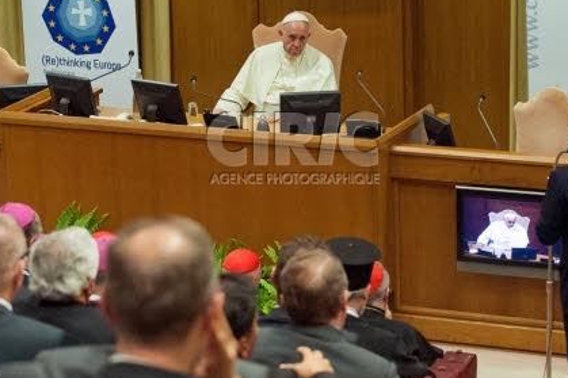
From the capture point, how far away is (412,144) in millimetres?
6446

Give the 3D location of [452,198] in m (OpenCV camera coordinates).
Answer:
(0.79, 0.04, 6.29)

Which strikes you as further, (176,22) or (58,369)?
(176,22)

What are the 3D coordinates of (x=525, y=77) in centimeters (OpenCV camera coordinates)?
(165, -76, 912)

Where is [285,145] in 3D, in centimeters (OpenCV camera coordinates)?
(1, -21, 643)

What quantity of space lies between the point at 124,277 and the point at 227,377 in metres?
0.29

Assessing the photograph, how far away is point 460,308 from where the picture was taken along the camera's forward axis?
6.37m

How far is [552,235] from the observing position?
496 centimetres

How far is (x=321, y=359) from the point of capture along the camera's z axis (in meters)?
3.35

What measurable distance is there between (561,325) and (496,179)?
0.75 metres

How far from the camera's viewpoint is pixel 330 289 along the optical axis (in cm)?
349

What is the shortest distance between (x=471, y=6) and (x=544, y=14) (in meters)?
0.77

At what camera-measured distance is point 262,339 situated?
11.3 feet

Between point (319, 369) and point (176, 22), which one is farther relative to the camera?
point (176, 22)

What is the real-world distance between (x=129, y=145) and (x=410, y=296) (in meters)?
1.58

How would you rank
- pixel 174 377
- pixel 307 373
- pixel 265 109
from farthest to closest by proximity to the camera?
pixel 265 109 → pixel 307 373 → pixel 174 377

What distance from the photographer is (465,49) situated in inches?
369

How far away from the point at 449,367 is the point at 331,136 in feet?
6.64

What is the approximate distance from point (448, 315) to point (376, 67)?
135 inches

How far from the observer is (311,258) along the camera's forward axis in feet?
11.4

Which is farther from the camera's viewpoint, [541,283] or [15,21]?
[15,21]

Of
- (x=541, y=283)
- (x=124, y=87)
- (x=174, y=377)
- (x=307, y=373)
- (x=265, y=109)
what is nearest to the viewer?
(x=174, y=377)

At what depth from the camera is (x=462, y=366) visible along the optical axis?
4607 mm
